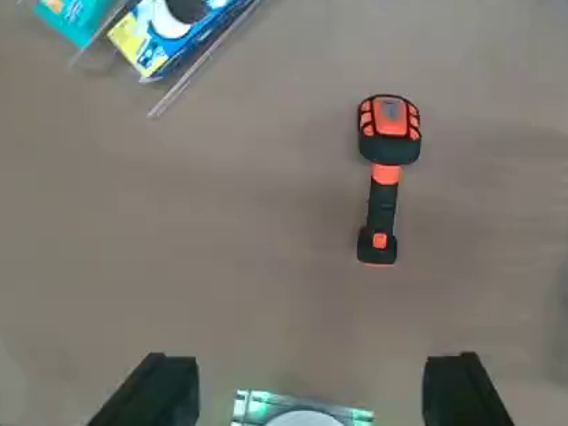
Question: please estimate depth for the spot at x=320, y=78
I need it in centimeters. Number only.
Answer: 63.5

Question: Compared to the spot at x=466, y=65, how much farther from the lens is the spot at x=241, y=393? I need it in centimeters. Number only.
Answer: 16.4

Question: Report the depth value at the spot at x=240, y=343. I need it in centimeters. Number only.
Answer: 75.2

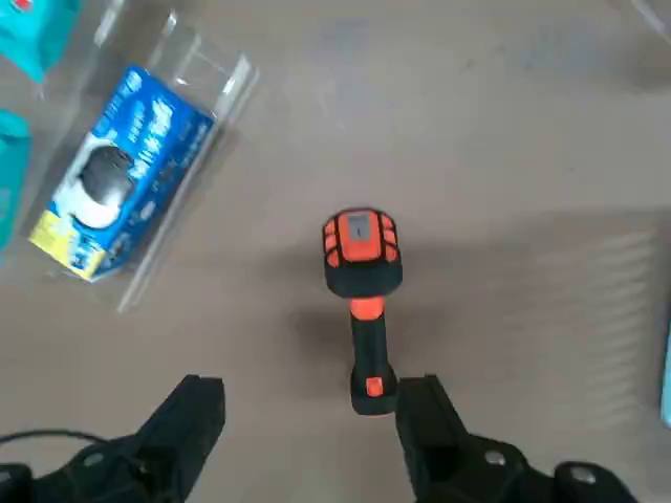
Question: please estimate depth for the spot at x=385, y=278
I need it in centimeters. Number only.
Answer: 34.5

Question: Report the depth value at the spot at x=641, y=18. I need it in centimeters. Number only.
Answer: 38.1

